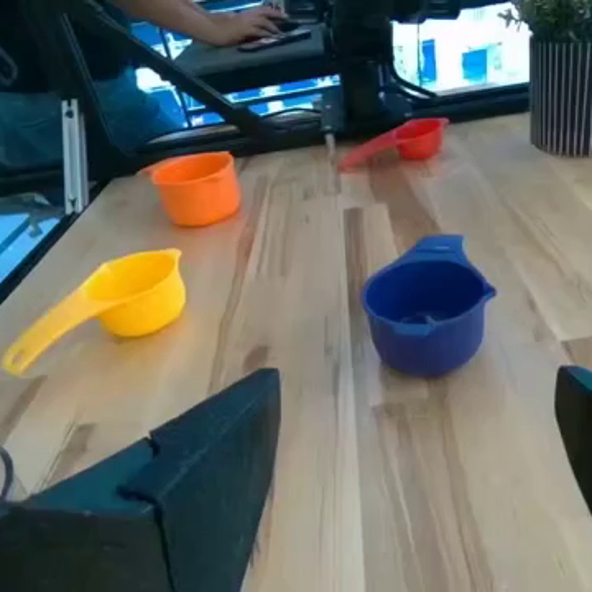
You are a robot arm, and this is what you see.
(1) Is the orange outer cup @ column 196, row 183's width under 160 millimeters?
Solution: Yep.
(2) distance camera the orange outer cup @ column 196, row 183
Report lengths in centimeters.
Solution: 53.5 centimeters.
